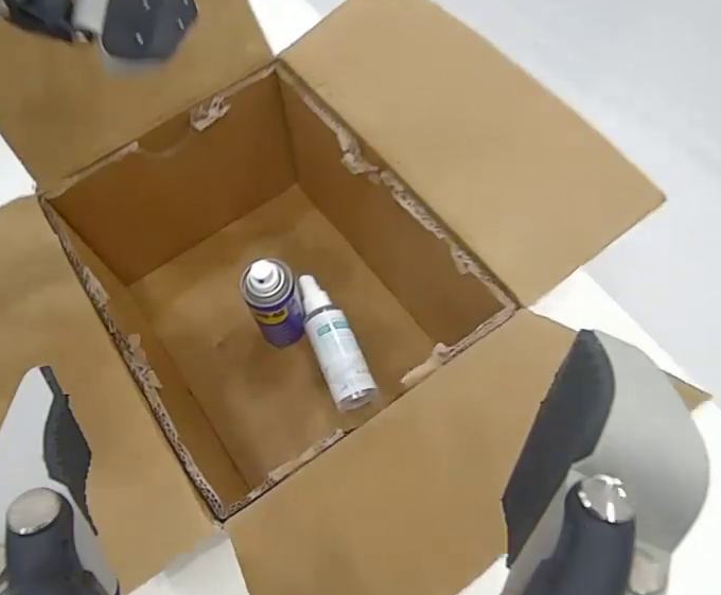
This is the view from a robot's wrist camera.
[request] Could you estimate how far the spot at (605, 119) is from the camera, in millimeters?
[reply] 1430 millimeters
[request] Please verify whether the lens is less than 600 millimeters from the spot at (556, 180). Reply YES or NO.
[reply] YES
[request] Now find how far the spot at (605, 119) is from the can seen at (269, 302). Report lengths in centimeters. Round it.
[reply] 135 centimeters
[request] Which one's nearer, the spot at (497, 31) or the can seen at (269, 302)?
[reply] the can seen at (269, 302)
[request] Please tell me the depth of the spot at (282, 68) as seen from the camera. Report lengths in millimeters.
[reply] 452 millimeters
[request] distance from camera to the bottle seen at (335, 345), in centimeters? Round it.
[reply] 45 centimeters
